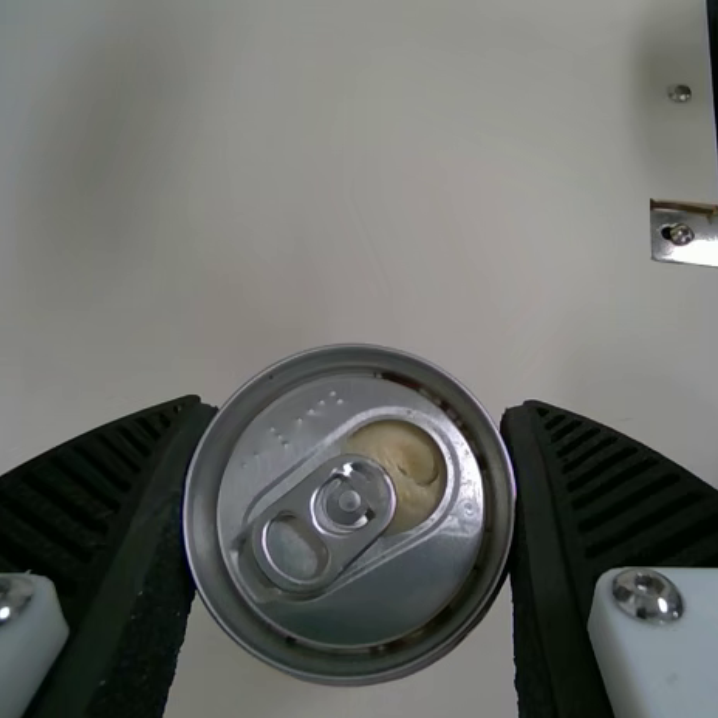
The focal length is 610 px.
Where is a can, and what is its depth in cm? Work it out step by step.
Position in the image: (348, 509)
Endpoints: (349, 345), (349, 684)
Size in the image = 684 - 345 = 339 px
Real size: about 5.5 cm
Distance = focal length * real size / size in the image = 610 * 5.5 / 339 = 9.9 cm
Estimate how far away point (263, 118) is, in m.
0.360
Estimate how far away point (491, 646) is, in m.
0.259
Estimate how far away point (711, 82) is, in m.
0.369
